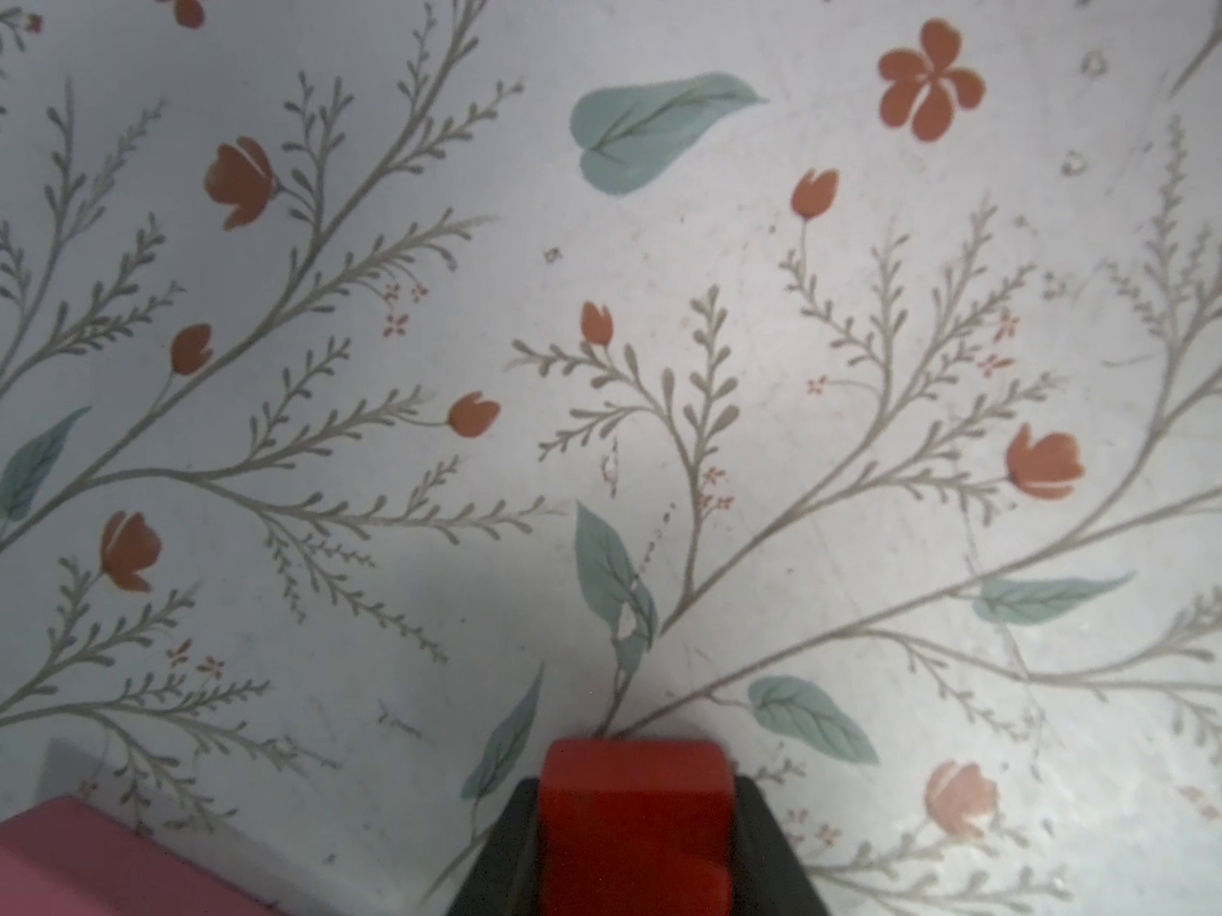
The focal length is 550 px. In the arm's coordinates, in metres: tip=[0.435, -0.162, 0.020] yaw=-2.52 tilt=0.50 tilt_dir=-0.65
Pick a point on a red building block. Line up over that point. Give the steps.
Red building block: at (635, 853)
Where the gripper would land: (629, 805)
Error right in the image: about 0.004 m
Error up in the image: about 0.000 m
Image right, in the arm's axes = (cos(yaw), sin(yaw)) = (cos(-2.52), sin(-2.52)) = (-0.813, -0.582)
Image up, in the arm's axes = (-sin(yaw), cos(yaw)) = (0.582, -0.813)
Move = error right * image right + error up * image up = 0.004 * (-0.813, -0.582) + 0.000 * (0.582, -0.813) = (-0.003, -0.002) m
Goal = tip + move = (0.435, -0.162) + (-0.003, -0.002) = (0.432, -0.164) m
Distance to move = sqrt((-0.003)^2 + (-0.002)^2) = 0.004 m
Lined up before the move (within 0.02 m)? 0.004 < 0.02, so yes
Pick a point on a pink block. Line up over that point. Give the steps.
Pink block: at (96, 889)
Where the gripper would land: (629, 805)
Error right in the image: about -0.100 m
Error up in the image: about -0.019 m
Image right, in the arm's axes = (cos(yaw), sin(yaw)) = (cos(-2.52), sin(-2.52)) = (-0.813, -0.582)
Image up, in the arm's axes = (-sin(yaw), cos(yaw)) = (0.582, -0.813)
Move = error right * image right + error up * image up = -0.100 * (-0.813, -0.582) + (-0.019) * (0.582, -0.813) = (0.070, 0.074) m
Goal = tip + move = (0.435, -0.162) + (0.070, 0.074) = (0.505, -0.088) m
Distance to move = sqrt(0.070^2 + 0.074^2) = 0.102 m
Lined up before the move (within 0.02 m)? 0.102 >= 0.02, so no
